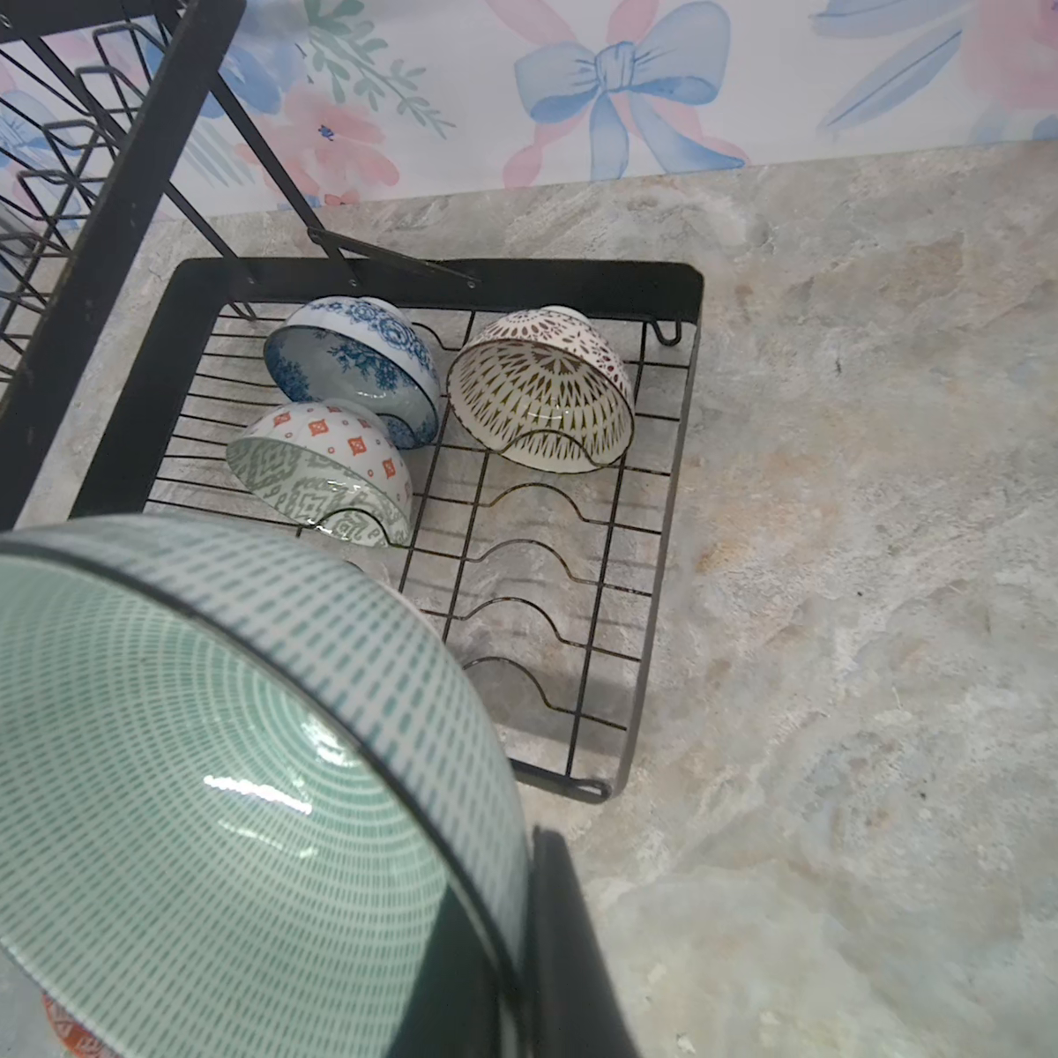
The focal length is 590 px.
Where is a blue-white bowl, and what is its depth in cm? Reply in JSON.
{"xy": [327, 368], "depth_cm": 42.5}
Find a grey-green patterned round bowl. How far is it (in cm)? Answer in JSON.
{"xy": [197, 773], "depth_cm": 13.7}
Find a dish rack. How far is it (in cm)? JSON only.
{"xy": [550, 644], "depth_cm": 37.1}
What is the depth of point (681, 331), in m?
0.408
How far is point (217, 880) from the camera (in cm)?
13.5
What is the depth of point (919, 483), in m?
0.342
